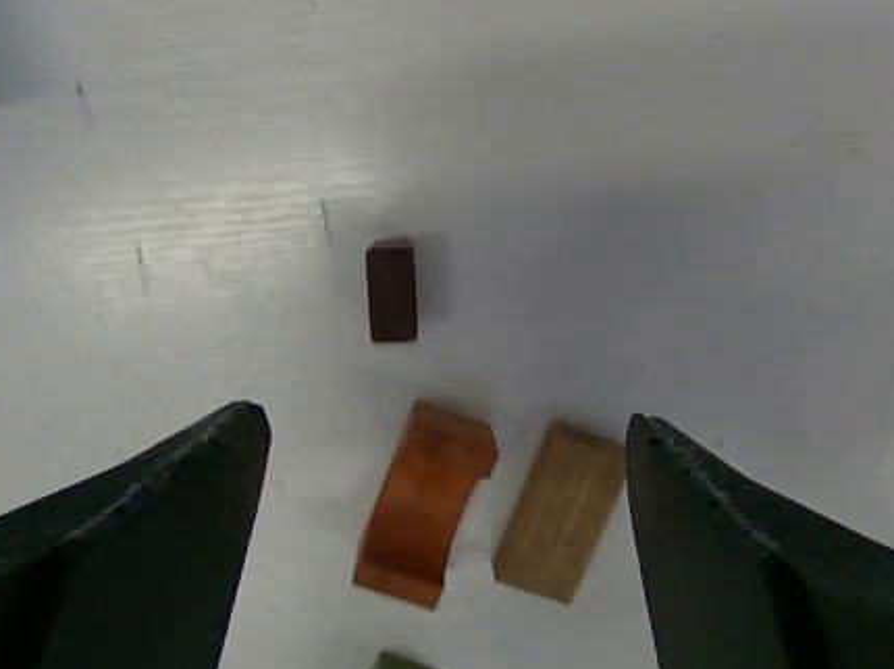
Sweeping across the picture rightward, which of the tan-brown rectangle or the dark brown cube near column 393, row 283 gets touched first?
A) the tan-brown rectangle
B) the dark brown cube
B) the dark brown cube
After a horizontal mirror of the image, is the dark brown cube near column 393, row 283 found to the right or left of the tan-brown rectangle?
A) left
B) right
B) right
